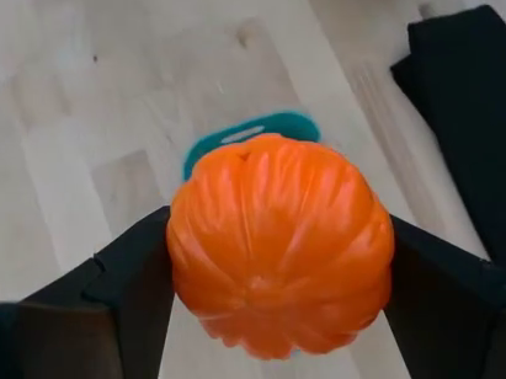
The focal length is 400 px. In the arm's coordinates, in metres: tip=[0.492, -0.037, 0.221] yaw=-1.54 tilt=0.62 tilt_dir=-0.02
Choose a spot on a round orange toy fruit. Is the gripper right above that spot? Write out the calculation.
Round orange toy fruit: at (281, 236)
Spot straight below the gripper: (281, 231)
Offset right in the image ≈ -0.004 m
Offset up in the image ≈ -0.005 m
Image right, in the arm's axes = (cos(yaw), sin(yaw)) = (cos(-1.54), sin(-1.54)) = (0.031, -1.000)
Image up, in the arm's axes = (-sin(yaw), cos(yaw)) = (1.000, 0.031)
Move = offset right × image right + offset up × image up = -0.004 × (0.031, -1.000) + (-0.005) × (1.000, 0.031) = (-0.005, 0.004) m
New position = tip + move = (0.492, -0.037) + (-0.005, 0.004) = (0.487, -0.033) m
Distance to move = √((-0.005)² + 0.004²) = 0.006 m
Lined up (within 0.02 m)? 0.006 < 0.02, so yes
